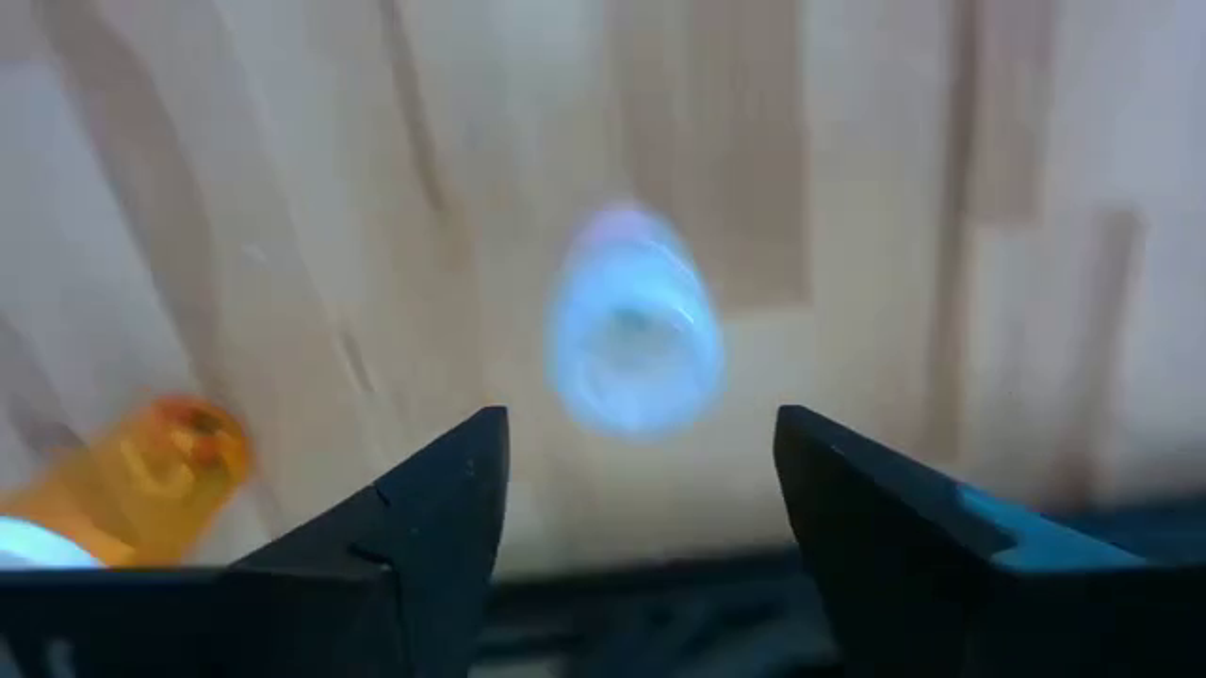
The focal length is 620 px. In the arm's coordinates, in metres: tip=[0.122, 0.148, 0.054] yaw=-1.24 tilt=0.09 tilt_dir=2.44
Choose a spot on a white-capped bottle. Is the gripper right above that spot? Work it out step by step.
White-capped bottle: pixel (635, 339)
Where the gripper would land: (662, 424)
Gap right in the image ≈ -0.006 m
Gap up in the image ≈ 0.018 m
Image right, in the arm's axes = (cos(yaw), sin(yaw)) = (cos(-1.24), sin(-1.24)) = (0.325, -0.946)
Image up, in the arm's axes = (-sin(yaw), cos(yaw)) = (0.946, 0.325)
Move = gap right * image right + gap up * image up = -0.006 * (0.325, -0.946) + 0.018 * (0.946, 0.325) = (0.015, 0.012) m
Goal = tip + move = (0.122, 0.148) + (0.015, 0.012) = (0.137, 0.160) m
Length of the move = sqrt(0.015^2 + 0.012^2) = 0.019 m
Lined up (within 0.02 m)? 0.019 < 0.02, so yes
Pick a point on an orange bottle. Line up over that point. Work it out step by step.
Orange bottle: pixel (161, 473)
Where the gripper would land: (662, 424)
Gap right in the image ≈ -0.132 m
Gap up in the image ≈ -0.036 m
Image right, in the arm's axes = (cos(yaw), sin(yaw)) = (cos(-1.24), sin(-1.24)) = (0.325, -0.946)
Image up, in the arm's axes = (-sin(yaw), cos(yaw)) = (0.946, 0.325)
Move = gap right * image right + gap up * image up = -0.132 * (0.325, -0.946) + (-0.036) * (0.946, 0.325) = (-0.077, 0.113) m
Goal = tip + move = (0.122, 0.148) + (-0.077, 0.113) = (0.045, 0.261) m
Length of the move = sqrt((-0.077)^2 + 0.113^2) = 0.137 m
Lined up before the move (within 0.02 m)? 0.137 >= 0.02, so no
